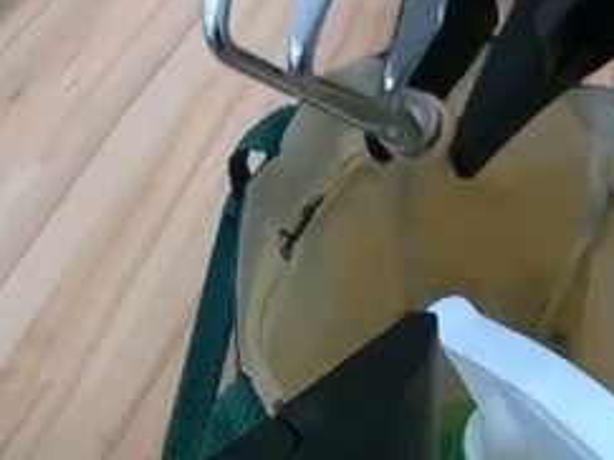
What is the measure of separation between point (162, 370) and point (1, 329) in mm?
77

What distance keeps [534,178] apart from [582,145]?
0.017 metres

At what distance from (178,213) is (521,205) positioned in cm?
23.0

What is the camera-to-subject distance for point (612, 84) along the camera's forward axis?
0.448m

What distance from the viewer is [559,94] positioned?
22.5 centimetres

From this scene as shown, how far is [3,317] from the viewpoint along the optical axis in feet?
1.321

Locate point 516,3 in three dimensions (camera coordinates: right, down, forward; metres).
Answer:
(0.051, -0.056, 0.195)

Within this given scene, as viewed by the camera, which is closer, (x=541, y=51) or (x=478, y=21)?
(x=541, y=51)

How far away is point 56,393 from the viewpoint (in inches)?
14.72

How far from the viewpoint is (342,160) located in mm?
222

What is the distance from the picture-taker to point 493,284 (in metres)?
0.247

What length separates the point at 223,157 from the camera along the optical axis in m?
0.449

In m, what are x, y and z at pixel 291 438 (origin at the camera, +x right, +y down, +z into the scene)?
(-0.001, 0.018, 0.074)

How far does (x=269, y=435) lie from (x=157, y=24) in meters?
0.483

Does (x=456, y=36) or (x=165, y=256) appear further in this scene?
(x=165, y=256)

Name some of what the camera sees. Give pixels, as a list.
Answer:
- wooden-handled hand fork (309,41)

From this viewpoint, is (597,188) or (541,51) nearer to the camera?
(541,51)

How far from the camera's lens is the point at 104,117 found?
0.479 m
